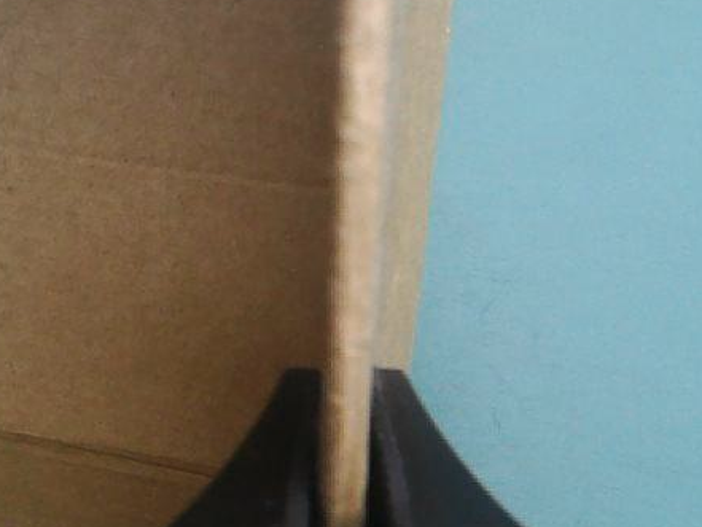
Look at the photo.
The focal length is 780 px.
far object the spot at (675,306) vs the board at (81,161): The spot at (675,306).
lens-to-spot at (204,516) distance: 0.080 meters.
distance from camera to the spot at (282,117): 0.175 meters.
the spot at (658,502) camera depth: 0.320 meters.
camera depth of the spot at (518,355): 0.325 meters.
